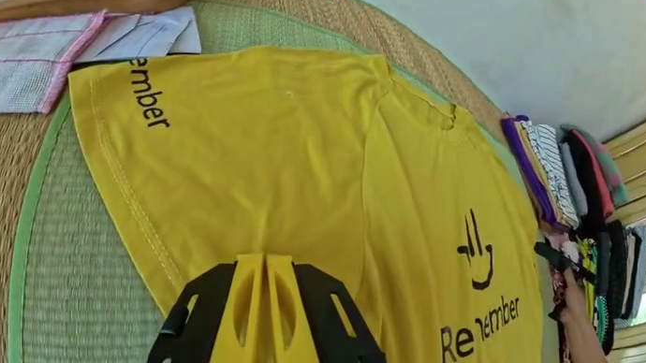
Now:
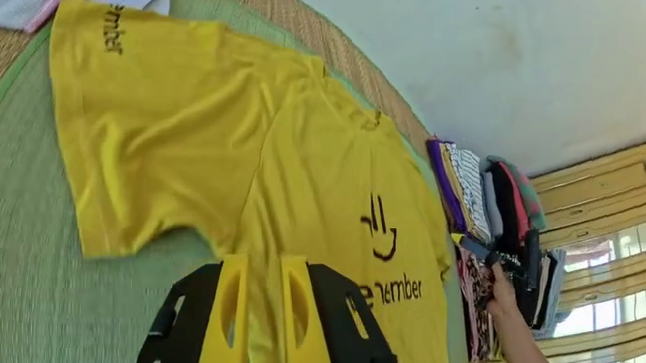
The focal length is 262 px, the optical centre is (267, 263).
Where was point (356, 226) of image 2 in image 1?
[454, 257]
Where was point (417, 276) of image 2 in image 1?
[513, 294]
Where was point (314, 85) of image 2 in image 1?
[384, 91]
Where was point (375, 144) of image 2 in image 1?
[458, 145]
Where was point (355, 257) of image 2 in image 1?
[455, 297]
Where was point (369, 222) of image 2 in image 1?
[466, 248]
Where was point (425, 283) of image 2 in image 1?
[522, 297]
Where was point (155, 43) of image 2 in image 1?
[199, 91]
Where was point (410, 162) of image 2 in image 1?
[493, 155]
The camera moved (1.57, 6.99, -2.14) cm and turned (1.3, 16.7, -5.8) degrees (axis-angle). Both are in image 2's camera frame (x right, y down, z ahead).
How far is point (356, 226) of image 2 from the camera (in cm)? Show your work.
Match in image 1: (454, 257)
Lens distortion: too large to triangulate
Depth by eye ~ 33.8 cm
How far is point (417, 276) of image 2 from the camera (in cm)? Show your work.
Match in image 1: (513, 294)
Lens distortion: too large to triangulate
Depth by eye ~ 45.1 cm
